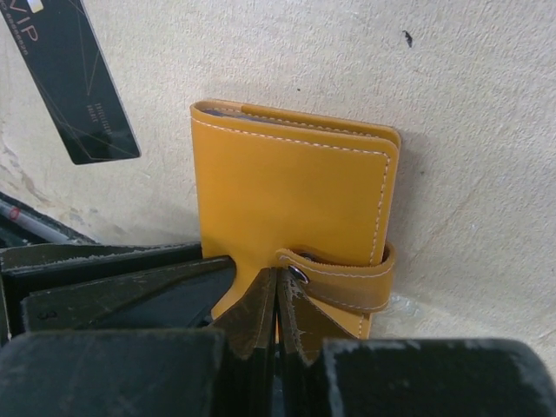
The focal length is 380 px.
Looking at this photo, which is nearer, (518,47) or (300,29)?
(518,47)

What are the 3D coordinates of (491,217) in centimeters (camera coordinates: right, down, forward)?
(6.8, 0.3, 11.8)

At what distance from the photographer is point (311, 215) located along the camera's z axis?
0.429 ft

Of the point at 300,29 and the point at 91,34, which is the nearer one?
the point at 300,29

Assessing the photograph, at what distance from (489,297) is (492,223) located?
1.17 inches

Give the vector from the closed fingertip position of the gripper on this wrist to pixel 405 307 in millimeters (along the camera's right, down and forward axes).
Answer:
(50, 11, 1)

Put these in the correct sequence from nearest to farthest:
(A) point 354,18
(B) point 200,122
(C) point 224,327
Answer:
(C) point 224,327 → (A) point 354,18 → (B) point 200,122

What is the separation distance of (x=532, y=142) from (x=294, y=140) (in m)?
0.07

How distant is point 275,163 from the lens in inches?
4.99

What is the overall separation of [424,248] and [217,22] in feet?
0.35

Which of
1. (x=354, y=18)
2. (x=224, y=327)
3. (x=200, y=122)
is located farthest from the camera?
(x=200, y=122)

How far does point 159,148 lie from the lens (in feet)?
0.56

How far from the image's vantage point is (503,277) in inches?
4.92

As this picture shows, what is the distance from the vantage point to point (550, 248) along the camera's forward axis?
0.11 meters

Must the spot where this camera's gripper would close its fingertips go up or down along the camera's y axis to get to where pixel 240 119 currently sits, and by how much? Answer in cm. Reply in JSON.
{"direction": "up", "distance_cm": 5.8}

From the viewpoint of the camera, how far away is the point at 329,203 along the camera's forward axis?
125 millimetres

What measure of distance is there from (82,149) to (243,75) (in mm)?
108

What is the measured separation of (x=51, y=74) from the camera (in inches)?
7.07

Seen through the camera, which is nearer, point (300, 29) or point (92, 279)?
point (300, 29)

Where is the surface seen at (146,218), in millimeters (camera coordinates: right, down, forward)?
(-69, 5, 198)

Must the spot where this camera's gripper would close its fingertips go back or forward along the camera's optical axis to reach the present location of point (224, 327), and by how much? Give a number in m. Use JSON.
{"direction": "back", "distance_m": 0.063}

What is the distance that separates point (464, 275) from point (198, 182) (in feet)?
0.34

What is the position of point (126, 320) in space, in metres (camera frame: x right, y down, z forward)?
(-0.051, 0.037, 0.126)

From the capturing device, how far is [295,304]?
10.1 cm

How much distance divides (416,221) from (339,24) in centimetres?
6.9

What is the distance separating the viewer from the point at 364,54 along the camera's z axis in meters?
0.11

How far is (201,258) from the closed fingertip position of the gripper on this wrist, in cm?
3.9
